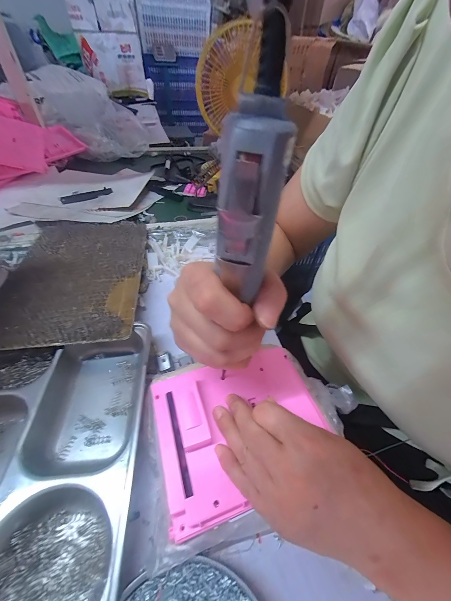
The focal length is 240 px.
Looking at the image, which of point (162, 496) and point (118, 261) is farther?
point (118, 261)

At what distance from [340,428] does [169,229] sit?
467 mm

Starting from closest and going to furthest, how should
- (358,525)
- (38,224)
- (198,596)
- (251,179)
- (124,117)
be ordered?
1. (251,179)
2. (358,525)
3. (198,596)
4. (38,224)
5. (124,117)

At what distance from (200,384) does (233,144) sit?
0.709ft

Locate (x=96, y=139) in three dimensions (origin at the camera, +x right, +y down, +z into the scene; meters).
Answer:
(-0.423, -0.529, 0.796)

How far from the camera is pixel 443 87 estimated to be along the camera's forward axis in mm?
168

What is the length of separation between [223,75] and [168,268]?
0.492 metres

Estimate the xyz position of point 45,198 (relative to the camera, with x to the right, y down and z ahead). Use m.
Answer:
(-0.446, -0.252, 0.601)

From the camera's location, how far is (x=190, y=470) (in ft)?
0.664

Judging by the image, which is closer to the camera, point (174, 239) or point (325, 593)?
point (325, 593)

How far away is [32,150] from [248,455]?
960mm

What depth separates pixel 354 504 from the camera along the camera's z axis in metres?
0.155

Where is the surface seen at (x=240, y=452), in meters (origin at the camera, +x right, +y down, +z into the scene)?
(0.012, 0.122, 0.194)

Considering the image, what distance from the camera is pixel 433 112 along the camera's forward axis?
174 mm

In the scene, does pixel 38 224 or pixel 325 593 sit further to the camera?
pixel 38 224

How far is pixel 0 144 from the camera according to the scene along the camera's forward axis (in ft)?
2.053

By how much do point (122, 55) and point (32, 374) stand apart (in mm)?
1894

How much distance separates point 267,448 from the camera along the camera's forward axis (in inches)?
7.02

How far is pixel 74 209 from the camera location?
57.7 cm

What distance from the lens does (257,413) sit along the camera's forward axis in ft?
0.635

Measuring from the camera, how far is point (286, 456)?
168 mm

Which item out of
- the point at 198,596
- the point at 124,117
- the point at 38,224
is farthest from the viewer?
the point at 124,117

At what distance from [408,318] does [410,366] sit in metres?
0.039
